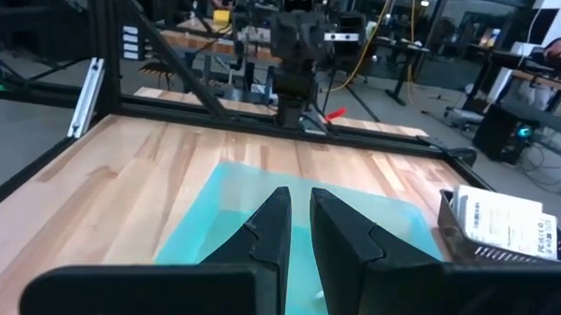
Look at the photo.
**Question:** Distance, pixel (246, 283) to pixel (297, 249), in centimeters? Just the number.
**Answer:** 34.8

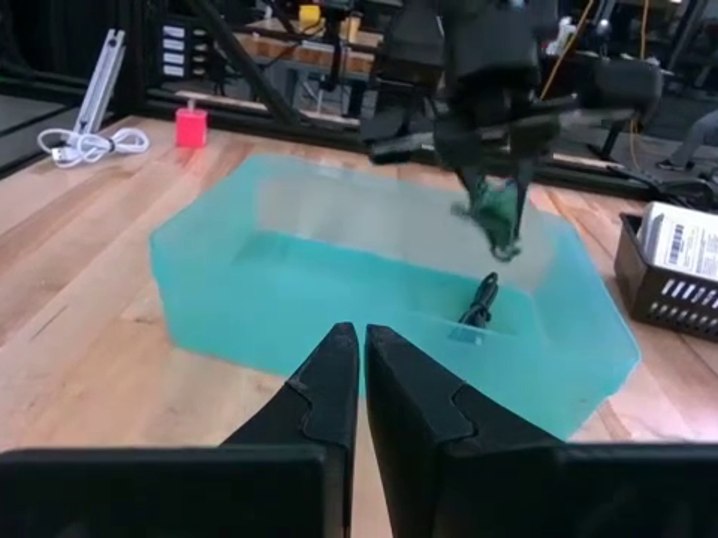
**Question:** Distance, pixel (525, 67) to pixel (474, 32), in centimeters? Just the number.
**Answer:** 3.8

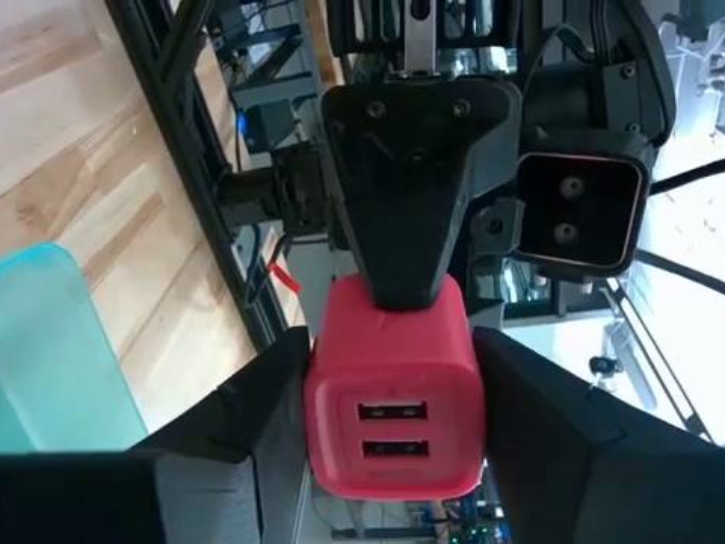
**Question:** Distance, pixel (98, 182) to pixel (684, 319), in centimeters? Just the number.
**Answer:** 409.7

